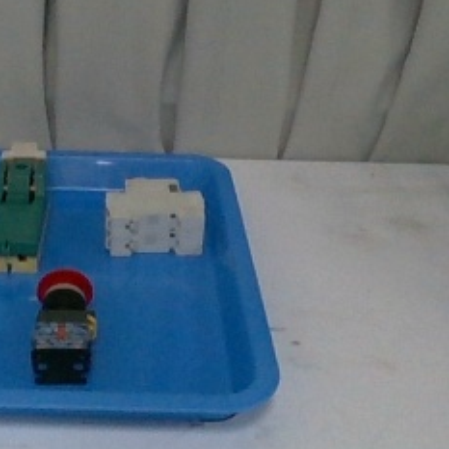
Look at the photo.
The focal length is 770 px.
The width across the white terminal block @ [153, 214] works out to 0.08 m.
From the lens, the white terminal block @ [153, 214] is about 0.60 m away.
